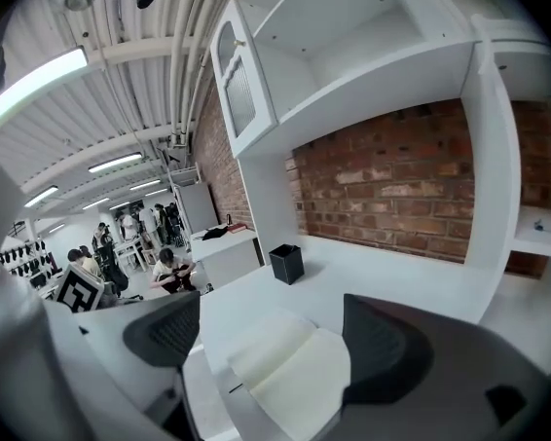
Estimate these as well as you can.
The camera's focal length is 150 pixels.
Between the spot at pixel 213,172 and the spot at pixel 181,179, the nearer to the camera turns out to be the spot at pixel 213,172.
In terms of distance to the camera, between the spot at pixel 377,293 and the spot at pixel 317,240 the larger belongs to the spot at pixel 317,240.
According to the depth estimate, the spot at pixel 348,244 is fifty-five centimetres from the camera.
